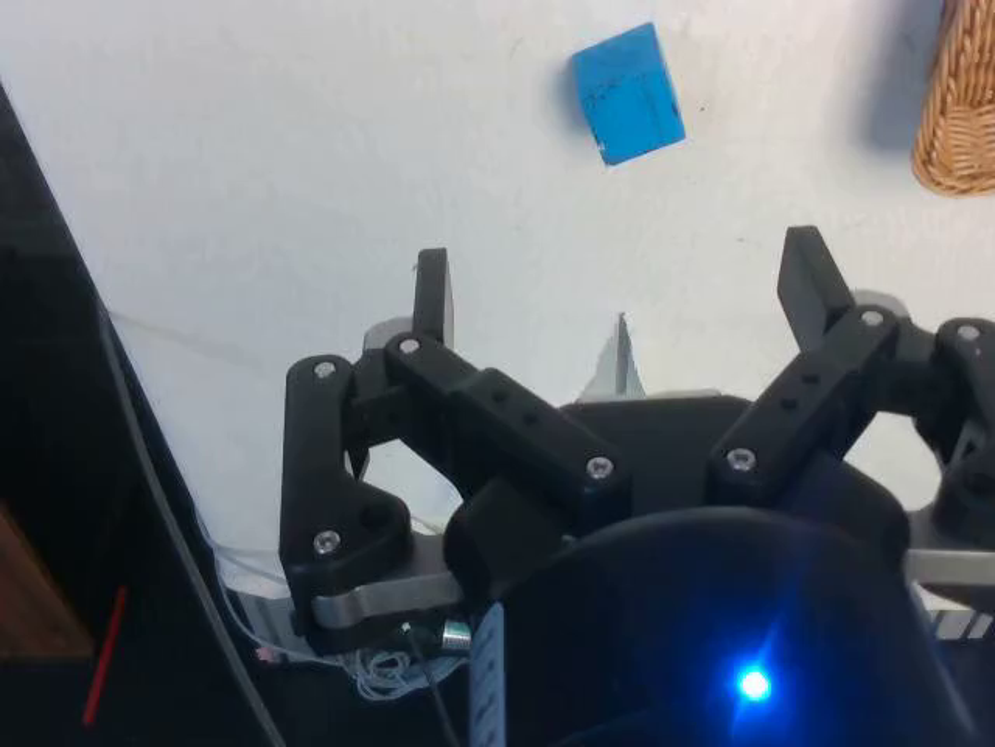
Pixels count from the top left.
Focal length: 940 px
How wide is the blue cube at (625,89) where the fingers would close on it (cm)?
5.0 centimetres, roughly.
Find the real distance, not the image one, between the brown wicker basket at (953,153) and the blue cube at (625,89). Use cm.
approx 18.9 centimetres
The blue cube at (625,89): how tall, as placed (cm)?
It stands 5.3 centimetres high.
